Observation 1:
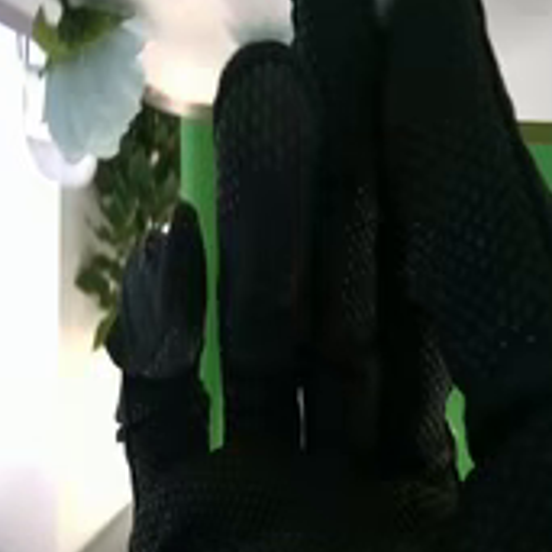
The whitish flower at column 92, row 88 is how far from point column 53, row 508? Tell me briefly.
Straight line: 288 centimetres.
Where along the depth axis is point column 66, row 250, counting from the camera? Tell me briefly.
The camera is 244 centimetres from point column 66, row 250.
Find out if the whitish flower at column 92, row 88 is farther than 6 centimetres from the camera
yes
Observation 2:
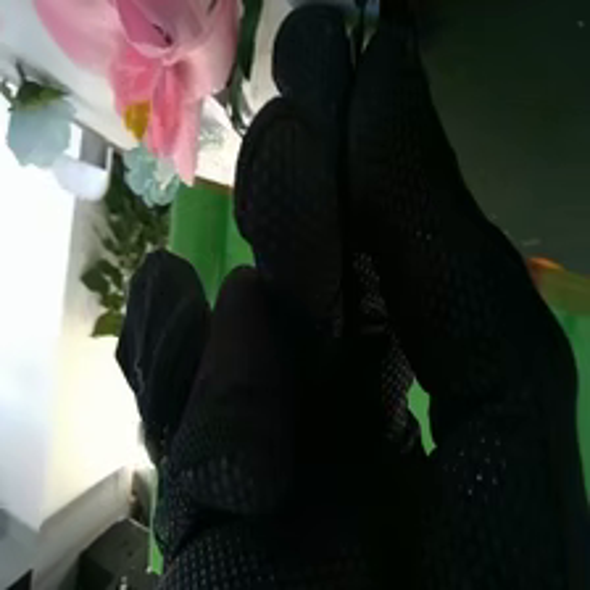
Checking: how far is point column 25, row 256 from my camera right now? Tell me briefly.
Depth: 230 centimetres.
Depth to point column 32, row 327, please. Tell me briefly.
I'd say 230 centimetres.
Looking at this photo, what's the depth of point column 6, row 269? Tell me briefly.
It's roughly 231 centimetres from the lens.
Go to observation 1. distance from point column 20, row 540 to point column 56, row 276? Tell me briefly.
Looks like 108 centimetres.
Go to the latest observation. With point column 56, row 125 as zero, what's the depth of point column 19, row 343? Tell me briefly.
My estimate is 209 centimetres.
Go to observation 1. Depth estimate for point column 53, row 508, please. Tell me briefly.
About 249 centimetres from the camera.
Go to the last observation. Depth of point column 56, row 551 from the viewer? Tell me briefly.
Looks like 250 centimetres.
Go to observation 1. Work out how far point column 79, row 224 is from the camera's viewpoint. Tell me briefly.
Point column 79, row 224 sits about 251 centimetres away.
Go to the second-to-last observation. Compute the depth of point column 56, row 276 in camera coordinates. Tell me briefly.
The depth is 240 centimetres.
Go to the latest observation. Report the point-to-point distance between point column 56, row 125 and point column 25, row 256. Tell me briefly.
Estimated: 285 centimetres.
